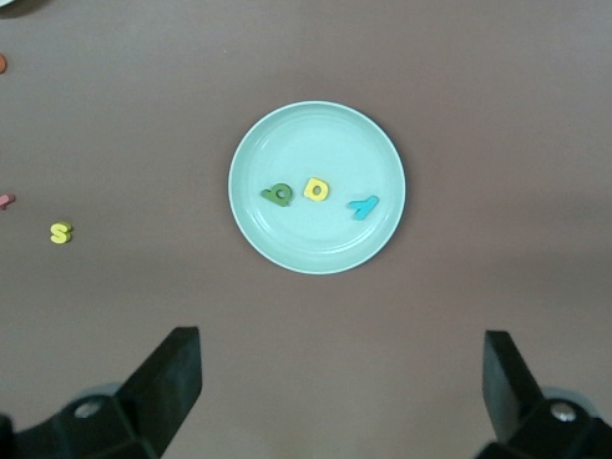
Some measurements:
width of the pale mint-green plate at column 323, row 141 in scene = 19.9 centimetres
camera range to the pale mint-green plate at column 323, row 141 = 55.0 centimetres
